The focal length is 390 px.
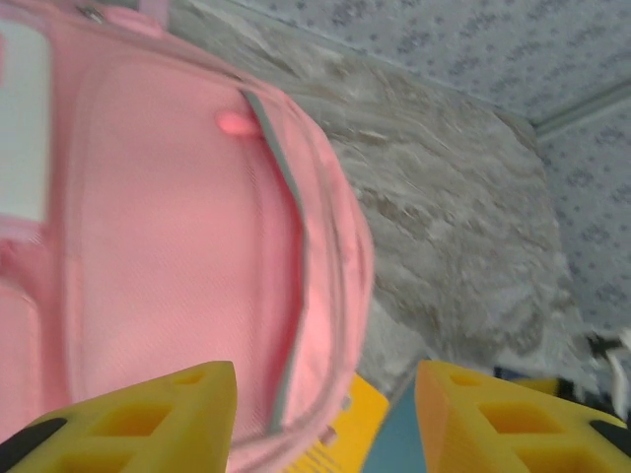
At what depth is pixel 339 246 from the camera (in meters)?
0.312

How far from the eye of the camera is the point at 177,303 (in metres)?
0.234

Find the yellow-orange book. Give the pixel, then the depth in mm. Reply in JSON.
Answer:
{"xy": [347, 432], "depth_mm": 364}

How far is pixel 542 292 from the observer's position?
64.9 centimetres

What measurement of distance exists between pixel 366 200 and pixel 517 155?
410mm

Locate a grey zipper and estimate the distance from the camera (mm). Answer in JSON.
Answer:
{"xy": [277, 152], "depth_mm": 291}

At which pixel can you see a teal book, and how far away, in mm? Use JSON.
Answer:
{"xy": [394, 448], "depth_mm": 388}

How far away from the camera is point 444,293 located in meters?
0.509

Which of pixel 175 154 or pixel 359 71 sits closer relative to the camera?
pixel 175 154

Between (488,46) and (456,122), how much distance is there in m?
0.114

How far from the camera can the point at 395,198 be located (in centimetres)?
49.9

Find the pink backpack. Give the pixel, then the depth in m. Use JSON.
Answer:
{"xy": [169, 247], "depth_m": 0.238}

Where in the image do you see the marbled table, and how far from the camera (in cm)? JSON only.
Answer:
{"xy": [454, 197], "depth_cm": 57.0}

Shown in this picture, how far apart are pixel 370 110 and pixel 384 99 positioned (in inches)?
1.52

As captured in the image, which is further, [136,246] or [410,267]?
[410,267]

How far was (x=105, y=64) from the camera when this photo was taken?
0.762 feet

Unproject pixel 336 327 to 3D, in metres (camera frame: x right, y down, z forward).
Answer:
(0.018, 0.069, 0.292)

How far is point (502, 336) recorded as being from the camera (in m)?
0.558

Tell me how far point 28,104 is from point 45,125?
1.2cm

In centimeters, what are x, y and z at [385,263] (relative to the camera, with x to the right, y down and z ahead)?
(8.7, 3.2, 46.3)

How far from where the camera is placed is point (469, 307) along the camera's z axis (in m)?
0.532

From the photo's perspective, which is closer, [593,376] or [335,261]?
[335,261]
